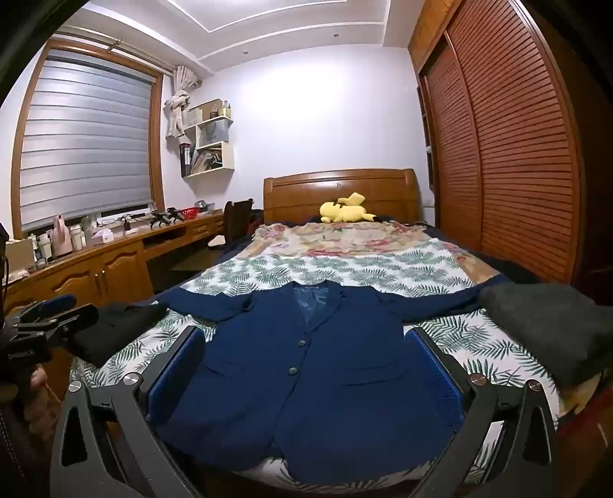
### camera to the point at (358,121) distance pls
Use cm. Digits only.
175

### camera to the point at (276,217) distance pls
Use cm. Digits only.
200

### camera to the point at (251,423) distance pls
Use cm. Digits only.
25

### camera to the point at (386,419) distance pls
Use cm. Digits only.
24

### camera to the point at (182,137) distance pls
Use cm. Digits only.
184

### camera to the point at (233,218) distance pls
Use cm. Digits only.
153

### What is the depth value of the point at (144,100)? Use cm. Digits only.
134

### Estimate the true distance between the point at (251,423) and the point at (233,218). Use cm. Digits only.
142

